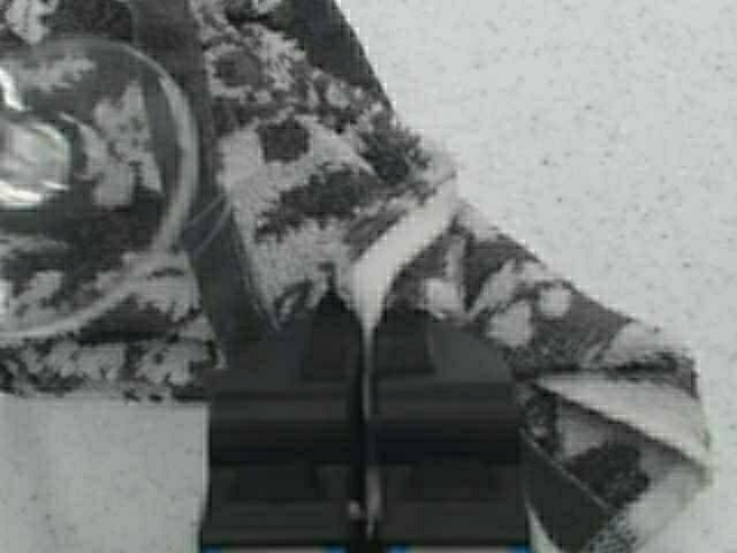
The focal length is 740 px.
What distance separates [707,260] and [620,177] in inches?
1.65

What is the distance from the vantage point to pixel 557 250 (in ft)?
0.855

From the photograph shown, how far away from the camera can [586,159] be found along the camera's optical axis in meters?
0.270

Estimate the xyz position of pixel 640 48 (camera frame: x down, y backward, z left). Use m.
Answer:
(-0.082, -0.287, -0.093)

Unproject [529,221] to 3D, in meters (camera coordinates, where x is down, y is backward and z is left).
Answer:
(-0.013, -0.265, -0.046)

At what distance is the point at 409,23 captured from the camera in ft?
0.978

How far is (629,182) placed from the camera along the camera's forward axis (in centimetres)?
26.6

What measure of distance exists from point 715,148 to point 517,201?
7.5 centimetres

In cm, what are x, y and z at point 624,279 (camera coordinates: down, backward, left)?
(0.7, -25.5, -7.7)

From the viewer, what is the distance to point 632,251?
25.7cm

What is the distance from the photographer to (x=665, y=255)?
25.6cm

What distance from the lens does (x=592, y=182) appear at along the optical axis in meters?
0.267

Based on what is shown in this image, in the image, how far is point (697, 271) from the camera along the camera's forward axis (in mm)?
254

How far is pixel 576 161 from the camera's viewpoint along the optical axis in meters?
0.270
